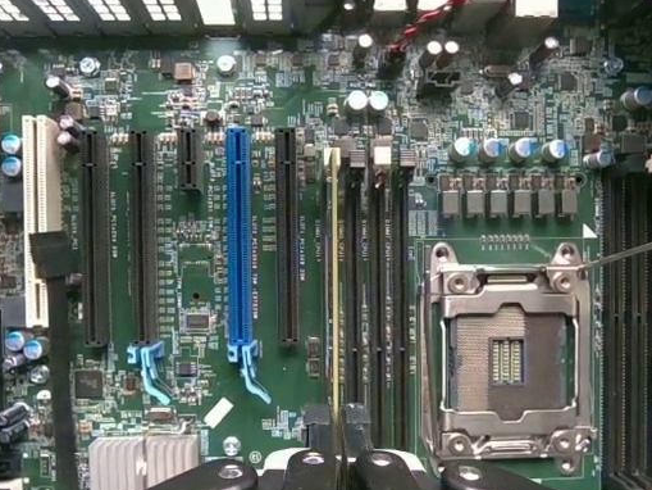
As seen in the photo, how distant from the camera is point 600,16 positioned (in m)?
0.231

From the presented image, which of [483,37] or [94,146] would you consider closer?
[94,146]

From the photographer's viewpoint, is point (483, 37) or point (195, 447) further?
point (483, 37)

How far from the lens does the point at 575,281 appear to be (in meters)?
0.222

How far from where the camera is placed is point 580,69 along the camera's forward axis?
230mm

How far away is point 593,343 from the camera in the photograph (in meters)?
0.227

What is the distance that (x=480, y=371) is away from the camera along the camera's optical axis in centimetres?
21.9

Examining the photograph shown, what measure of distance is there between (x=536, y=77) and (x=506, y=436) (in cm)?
15.7

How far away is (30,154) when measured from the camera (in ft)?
0.646

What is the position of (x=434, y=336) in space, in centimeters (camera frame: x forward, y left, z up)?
(22.0, -4.7, -4.0)

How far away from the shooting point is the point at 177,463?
0.204 m

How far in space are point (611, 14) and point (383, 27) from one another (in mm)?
100

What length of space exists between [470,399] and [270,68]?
0.167 metres

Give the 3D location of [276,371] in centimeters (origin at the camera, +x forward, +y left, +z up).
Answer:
(21.6, 2.2, -5.5)

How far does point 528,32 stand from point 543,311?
116mm

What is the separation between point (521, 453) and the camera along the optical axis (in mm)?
218

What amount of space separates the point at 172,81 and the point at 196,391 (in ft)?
0.440

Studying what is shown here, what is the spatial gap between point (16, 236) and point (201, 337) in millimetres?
91

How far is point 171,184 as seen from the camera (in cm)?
21.6

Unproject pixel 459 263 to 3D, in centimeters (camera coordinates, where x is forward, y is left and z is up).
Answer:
(22.3, -5.8, -0.8)

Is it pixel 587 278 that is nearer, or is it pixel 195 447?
pixel 195 447
